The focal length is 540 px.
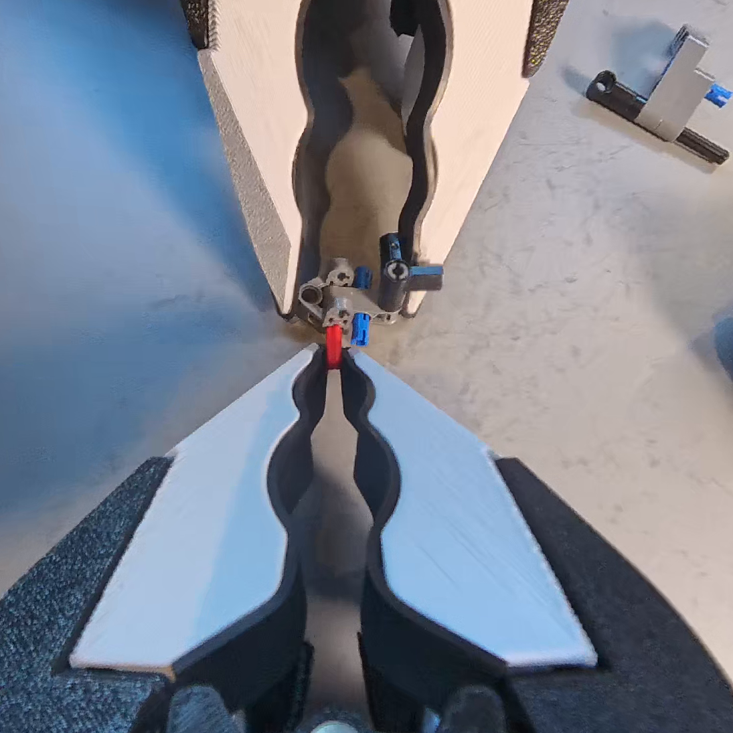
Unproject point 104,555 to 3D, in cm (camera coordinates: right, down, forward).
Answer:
(-3.7, 2.7, 7.3)

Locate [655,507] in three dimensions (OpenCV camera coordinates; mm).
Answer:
(83, 41, 158)

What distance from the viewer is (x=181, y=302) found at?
158 millimetres

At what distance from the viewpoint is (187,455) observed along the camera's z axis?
0.306 ft

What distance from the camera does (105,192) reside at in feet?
0.544

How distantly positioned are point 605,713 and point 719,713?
0.012 m

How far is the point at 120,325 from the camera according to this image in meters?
0.152

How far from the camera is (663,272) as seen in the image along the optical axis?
0.187m

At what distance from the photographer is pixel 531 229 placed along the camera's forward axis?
0.606 ft

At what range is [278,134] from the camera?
12.9cm

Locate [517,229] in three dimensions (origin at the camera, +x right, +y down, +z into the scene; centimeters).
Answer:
(4.9, -4.4, 18.4)

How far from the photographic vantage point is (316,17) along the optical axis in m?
0.201

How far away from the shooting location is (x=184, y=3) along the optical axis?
0.116 meters
